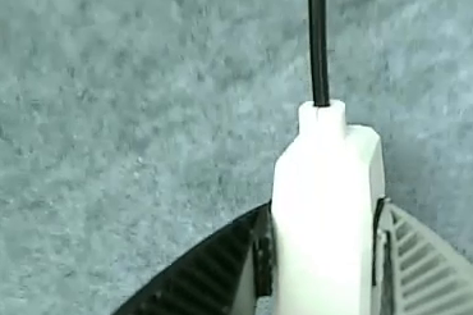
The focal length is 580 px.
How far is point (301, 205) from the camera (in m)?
0.127
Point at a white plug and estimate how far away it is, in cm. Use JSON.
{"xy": [326, 245], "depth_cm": 12.6}
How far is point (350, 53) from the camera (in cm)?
14.6
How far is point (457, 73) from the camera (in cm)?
14.7
